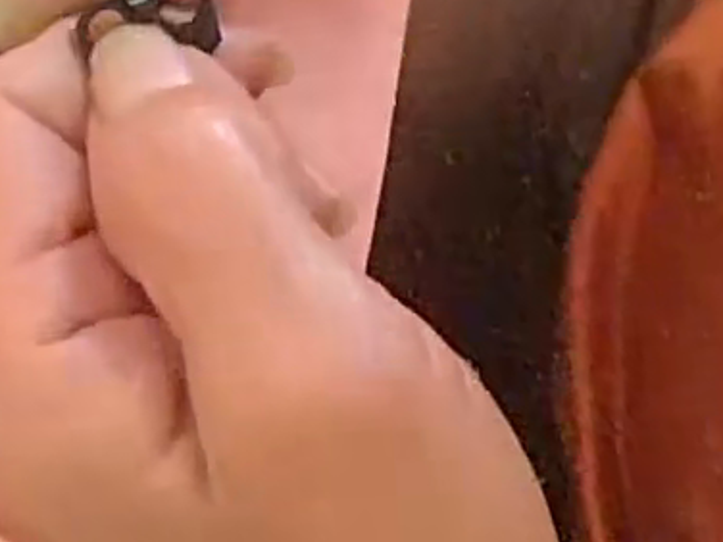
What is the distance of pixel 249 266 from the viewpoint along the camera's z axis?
0.425 ft

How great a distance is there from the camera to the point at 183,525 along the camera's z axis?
133mm

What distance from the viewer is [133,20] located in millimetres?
153

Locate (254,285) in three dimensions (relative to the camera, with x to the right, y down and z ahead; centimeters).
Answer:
(-1.1, 0.2, 12.8)

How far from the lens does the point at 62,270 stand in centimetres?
13.7

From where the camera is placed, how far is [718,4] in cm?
37.3

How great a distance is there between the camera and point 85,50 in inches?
6.01

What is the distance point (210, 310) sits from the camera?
127mm

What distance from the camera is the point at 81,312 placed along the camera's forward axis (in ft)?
0.445

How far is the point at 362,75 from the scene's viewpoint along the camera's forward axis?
0.224 meters
